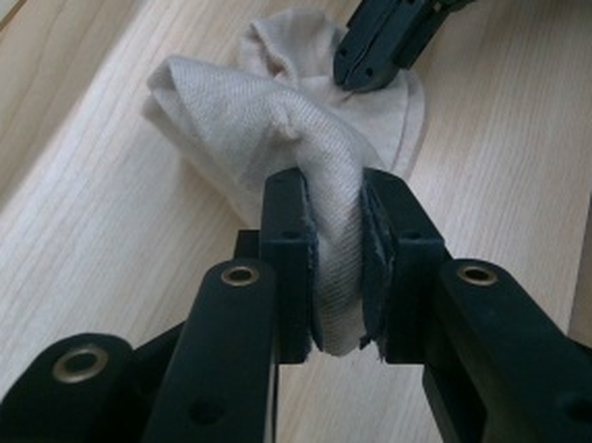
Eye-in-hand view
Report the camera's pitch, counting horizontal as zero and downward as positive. 71 degrees
